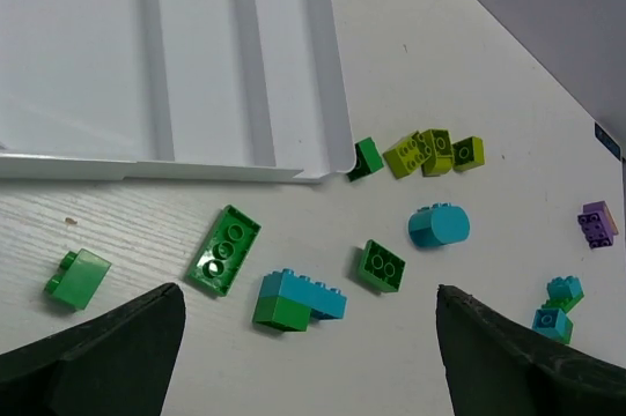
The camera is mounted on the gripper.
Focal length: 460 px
### Would someone who claims the white tray at [110, 71] lies right of the image centre be mistaken?
Yes

### If the camera were level and pointing due north, would the white tray at [110, 71] be toward the east or west?
West

